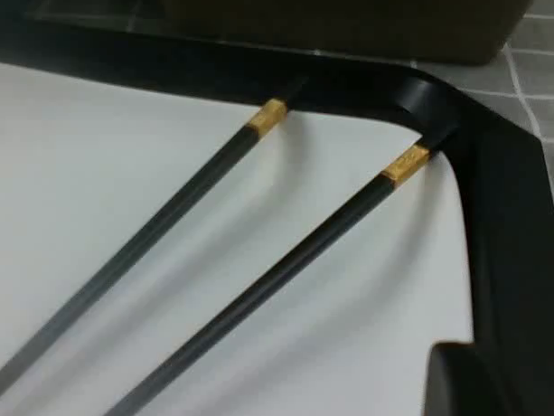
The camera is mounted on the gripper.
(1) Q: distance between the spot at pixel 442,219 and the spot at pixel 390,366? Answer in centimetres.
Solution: 6.5 centimetres
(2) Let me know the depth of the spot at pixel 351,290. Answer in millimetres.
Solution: 284 millimetres
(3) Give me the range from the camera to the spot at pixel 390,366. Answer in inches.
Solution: 10.3 inches
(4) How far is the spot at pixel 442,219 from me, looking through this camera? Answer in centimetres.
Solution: 30.2 centimetres
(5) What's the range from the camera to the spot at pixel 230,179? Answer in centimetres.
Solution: 31.7 centimetres
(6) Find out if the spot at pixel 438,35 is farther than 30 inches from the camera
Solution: no
